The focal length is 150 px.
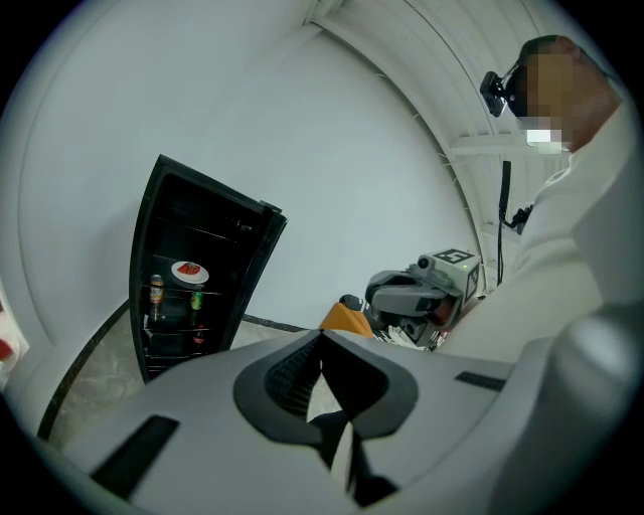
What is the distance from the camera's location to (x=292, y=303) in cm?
134.7

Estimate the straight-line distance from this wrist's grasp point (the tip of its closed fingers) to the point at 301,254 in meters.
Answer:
1.144

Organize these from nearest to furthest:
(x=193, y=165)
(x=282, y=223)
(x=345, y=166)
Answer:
(x=282, y=223), (x=193, y=165), (x=345, y=166)

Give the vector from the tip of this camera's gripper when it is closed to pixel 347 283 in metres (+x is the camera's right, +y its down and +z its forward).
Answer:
(0.238, 0.205, 1.393)

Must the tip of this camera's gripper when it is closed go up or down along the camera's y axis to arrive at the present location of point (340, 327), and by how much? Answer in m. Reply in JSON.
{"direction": "down", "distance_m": 0.621}

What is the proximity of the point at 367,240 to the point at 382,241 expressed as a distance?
0.658 feet

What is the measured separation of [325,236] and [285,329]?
0.976 m

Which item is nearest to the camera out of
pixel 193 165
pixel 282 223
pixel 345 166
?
pixel 282 223

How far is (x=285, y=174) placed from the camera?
100.0 centimetres

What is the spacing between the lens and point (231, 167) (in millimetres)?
855

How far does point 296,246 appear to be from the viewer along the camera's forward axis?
3.940ft

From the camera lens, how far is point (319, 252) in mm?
1290

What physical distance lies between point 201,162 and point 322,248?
1.124m

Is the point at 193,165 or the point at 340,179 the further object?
the point at 340,179

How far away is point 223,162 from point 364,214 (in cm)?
119.8

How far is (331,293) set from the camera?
1.471m

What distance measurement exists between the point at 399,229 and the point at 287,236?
1196mm

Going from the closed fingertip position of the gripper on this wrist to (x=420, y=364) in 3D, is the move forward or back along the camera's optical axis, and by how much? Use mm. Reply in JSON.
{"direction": "back", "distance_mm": 55}

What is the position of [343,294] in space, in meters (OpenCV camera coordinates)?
(0.211, 0.379, 1.531)

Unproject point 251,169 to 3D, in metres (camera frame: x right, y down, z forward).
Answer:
(-0.498, -0.610, 0.905)

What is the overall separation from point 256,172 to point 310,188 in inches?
16.22

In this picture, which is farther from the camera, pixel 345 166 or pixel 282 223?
pixel 345 166

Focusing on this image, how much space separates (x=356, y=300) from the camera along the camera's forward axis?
5.094 feet

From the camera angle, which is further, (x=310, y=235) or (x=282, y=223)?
(x=310, y=235)

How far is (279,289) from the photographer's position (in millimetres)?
1257

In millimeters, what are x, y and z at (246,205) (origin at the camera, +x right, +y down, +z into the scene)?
(-233, -157, 417)

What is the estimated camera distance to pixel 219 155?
0.795 metres
